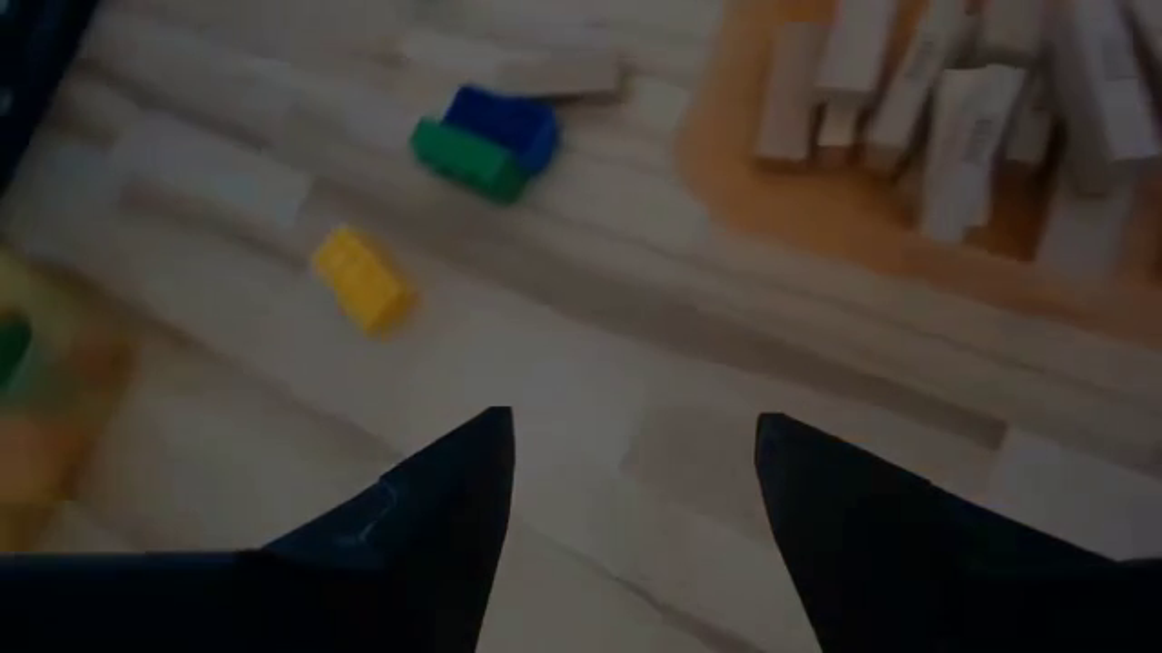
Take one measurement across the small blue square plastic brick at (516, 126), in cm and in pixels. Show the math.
Actual size ≈ 6.8 cm
Edges: (457, 91), (554, 149)
Apparent size = sqrt((554 - 457)^2 + (149 - 91)^2) = 113 px
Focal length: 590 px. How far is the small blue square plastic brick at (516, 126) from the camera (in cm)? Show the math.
Distance from the camera = focal length * actual size / apparent size = 590 * 6.8 / 113 = 35.5 cm
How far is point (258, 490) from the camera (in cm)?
36.4
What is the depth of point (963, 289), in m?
0.269
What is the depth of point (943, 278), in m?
0.272
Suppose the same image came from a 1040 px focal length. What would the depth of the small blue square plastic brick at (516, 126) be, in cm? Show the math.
Distance from the camera = focal length * actual size / apparent size = 1040 * 6.8 / 113 = 62.6 cm
